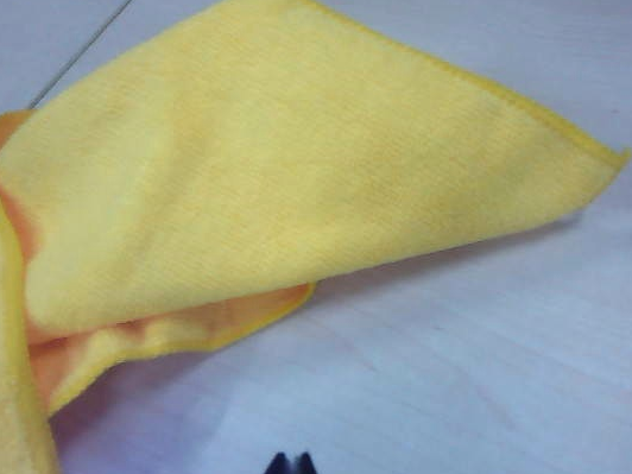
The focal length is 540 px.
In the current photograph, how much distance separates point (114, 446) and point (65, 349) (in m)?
0.038

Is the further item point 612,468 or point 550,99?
point 550,99

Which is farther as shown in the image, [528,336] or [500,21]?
[500,21]

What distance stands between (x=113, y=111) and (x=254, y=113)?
5.1 centimetres

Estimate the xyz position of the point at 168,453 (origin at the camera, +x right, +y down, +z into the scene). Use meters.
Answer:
(-0.050, 0.073, 0.184)

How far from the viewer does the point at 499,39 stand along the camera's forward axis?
25.8cm

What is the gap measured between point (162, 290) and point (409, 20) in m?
0.188

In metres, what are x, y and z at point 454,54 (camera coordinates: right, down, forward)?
(0.066, -0.087, 0.258)

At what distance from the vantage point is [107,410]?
196 millimetres

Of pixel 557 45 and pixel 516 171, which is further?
pixel 557 45

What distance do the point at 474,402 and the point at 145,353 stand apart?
0.355ft

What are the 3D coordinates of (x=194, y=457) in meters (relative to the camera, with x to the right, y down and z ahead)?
(-0.041, 0.074, 0.181)

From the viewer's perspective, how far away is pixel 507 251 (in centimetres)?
20.0

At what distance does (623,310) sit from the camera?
0.594 feet

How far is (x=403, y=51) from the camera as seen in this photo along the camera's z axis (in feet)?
0.581

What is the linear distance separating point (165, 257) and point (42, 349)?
5.3 centimetres

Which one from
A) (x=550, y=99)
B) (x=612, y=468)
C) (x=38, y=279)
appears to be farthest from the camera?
(x=550, y=99)

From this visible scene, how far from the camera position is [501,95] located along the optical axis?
17.5 centimetres

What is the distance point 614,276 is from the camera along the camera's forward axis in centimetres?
18.8

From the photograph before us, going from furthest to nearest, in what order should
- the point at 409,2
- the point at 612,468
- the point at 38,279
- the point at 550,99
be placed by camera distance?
the point at 409,2 > the point at 550,99 > the point at 38,279 > the point at 612,468

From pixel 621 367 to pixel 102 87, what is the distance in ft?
0.652

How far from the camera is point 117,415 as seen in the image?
19.4cm

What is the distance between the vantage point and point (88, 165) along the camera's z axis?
196 mm
